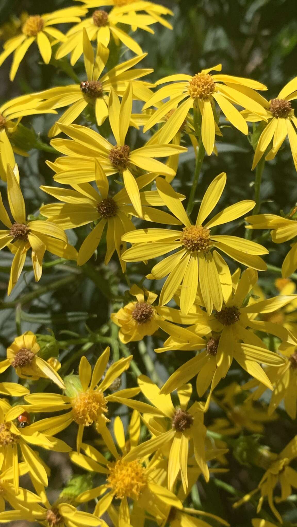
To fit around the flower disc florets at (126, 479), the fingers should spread 0.012 m.
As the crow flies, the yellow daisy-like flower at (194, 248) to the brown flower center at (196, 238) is 0.003 m.
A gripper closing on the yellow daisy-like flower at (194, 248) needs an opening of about 0.040 m.
